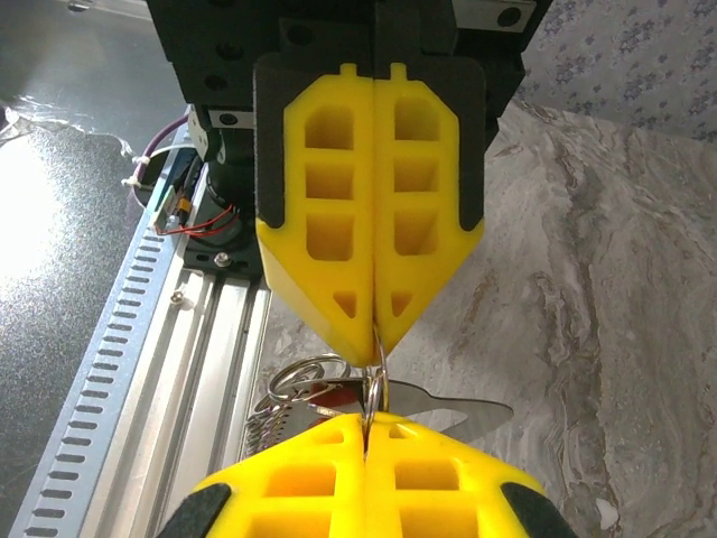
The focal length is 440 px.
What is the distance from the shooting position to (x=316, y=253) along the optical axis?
100 mm

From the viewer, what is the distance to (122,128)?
45.1cm

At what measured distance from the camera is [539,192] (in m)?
0.530

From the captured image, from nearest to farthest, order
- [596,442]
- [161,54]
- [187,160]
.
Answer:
1. [596,442]
2. [187,160]
3. [161,54]

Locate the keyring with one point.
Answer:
(381,369)

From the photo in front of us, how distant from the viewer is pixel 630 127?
649 mm

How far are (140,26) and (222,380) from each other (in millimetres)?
474

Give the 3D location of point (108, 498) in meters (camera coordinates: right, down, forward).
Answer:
(-0.167, 0.152, 0.287)

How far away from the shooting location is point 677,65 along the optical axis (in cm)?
63.3

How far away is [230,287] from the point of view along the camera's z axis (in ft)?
1.265

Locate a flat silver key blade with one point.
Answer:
[471, 410]

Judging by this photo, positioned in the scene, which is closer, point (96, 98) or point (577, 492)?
point (577, 492)

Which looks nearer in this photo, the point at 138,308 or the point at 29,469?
the point at 29,469

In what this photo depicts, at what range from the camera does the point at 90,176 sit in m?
0.415

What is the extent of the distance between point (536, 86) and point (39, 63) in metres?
0.657

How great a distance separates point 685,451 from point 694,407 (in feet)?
0.161

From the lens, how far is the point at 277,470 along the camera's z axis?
0.231ft

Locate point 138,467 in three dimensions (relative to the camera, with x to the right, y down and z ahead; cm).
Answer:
(-15.3, 13.7, 29.9)

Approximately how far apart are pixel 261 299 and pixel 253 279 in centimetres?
2.1
